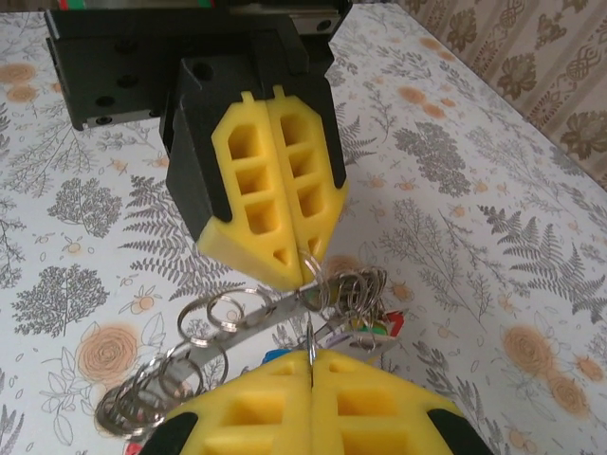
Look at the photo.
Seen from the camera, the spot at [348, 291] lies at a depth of 0.148 m.
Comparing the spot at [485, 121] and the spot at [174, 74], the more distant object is the spot at [485, 121].
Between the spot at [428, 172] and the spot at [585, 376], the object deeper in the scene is the spot at [428, 172].
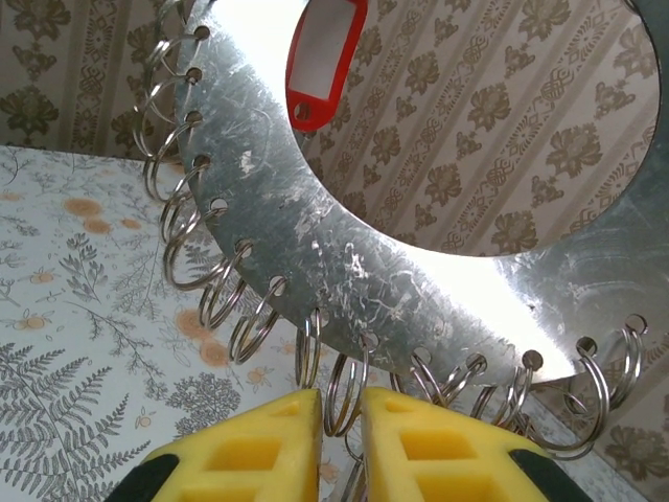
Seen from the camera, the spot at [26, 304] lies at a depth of 0.336 m.
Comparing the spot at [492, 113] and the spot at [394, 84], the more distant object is the spot at [394, 84].
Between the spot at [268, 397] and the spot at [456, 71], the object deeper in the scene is the spot at [456, 71].
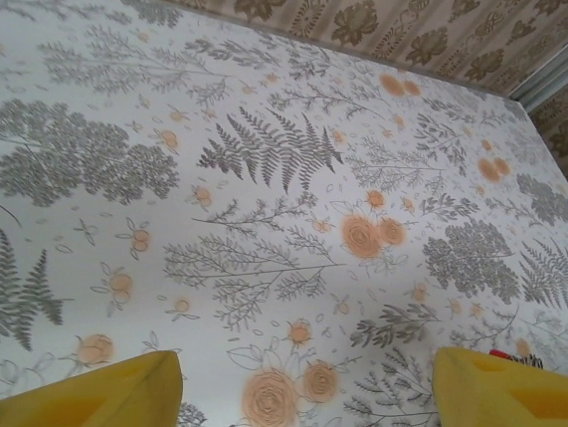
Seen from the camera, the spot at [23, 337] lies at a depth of 0.222 m.
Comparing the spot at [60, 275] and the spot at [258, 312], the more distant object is the spot at [258, 312].
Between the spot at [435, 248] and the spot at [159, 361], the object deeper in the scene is the spot at [435, 248].
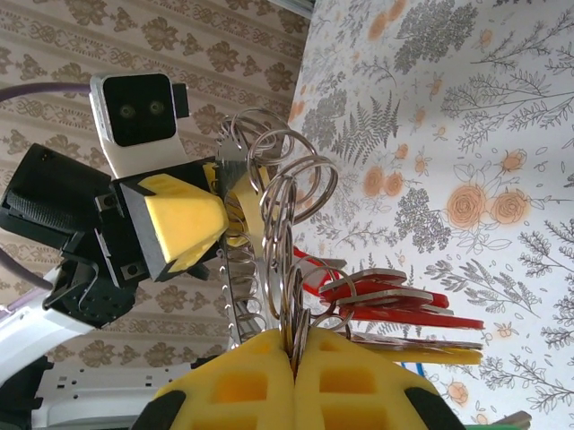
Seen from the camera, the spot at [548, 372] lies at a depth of 0.237 m.
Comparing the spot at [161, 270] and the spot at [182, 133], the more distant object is the spot at [182, 133].
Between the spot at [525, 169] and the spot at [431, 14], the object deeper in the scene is the spot at [431, 14].
